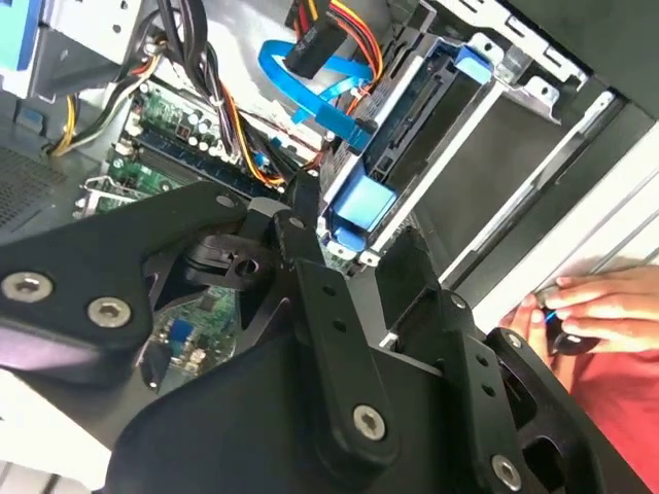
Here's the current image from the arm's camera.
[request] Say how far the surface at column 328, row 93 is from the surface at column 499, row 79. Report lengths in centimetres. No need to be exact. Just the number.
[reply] 12
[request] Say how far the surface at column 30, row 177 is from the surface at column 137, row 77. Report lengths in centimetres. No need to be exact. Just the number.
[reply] 11
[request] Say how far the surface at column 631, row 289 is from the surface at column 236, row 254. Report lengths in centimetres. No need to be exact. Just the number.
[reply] 44
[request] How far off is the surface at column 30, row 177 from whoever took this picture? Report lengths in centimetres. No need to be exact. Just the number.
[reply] 31
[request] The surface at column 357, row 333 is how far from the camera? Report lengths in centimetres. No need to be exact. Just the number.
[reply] 8
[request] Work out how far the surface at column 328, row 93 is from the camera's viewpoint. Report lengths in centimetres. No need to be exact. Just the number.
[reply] 28
